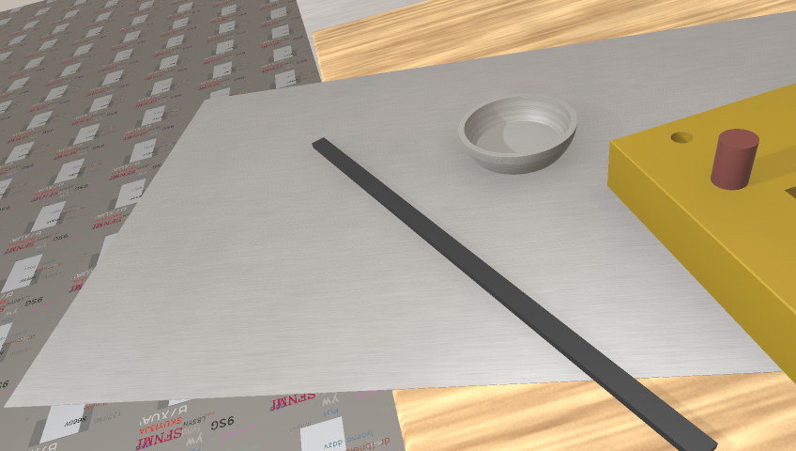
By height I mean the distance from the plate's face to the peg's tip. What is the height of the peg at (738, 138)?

19 millimeters

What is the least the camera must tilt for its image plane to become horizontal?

50°

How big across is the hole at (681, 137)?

9 millimeters

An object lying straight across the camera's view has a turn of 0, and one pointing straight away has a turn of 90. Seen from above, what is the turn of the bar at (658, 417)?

56°

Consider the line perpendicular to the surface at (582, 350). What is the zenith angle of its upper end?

0°

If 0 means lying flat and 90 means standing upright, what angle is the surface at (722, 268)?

90°

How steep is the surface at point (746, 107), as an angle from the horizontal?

0°

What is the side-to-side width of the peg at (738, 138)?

13 millimeters

